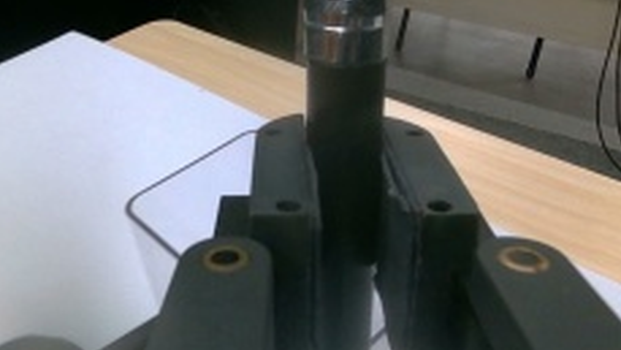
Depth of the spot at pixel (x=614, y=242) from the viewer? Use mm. 335
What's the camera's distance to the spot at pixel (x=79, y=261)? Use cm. 31.2
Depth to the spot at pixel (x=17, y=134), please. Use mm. 411
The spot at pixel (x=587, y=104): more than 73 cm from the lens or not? yes
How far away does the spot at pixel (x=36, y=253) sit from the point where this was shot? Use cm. 31.9
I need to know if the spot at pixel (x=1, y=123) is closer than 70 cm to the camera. yes
